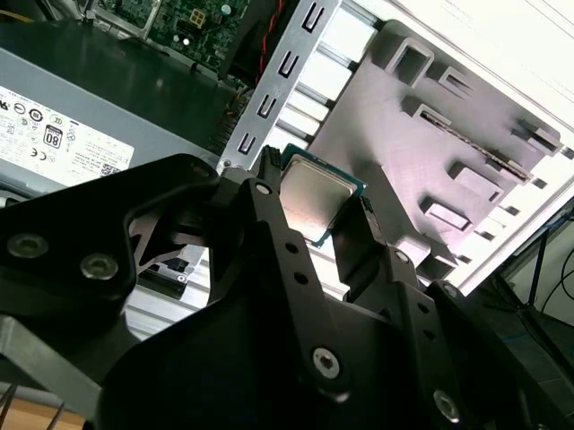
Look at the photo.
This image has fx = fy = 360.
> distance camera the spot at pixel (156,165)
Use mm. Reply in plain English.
Its depth is about 102 mm.
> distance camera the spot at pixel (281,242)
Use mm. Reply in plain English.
Its depth is about 89 mm.
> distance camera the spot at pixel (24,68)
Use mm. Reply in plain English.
Its depth is about 177 mm.
